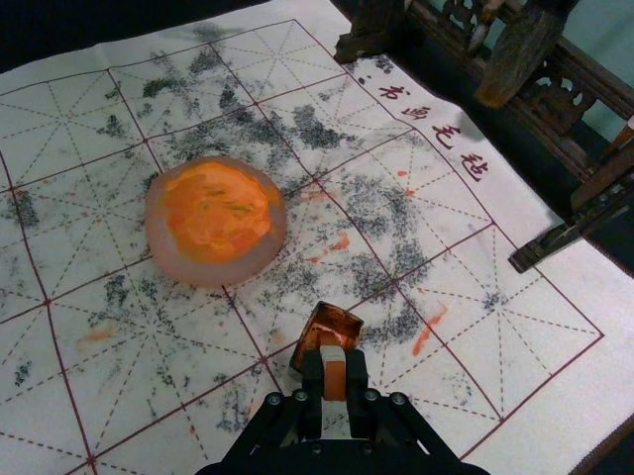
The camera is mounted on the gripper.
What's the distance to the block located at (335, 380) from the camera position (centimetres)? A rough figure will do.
15 cm
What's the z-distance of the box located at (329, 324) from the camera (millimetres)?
198 mm
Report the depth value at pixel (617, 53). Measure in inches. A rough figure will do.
13 in
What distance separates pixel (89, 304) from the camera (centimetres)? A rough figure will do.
24 cm
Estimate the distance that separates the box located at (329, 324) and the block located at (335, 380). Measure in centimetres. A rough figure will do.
5 cm
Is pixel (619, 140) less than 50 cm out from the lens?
yes
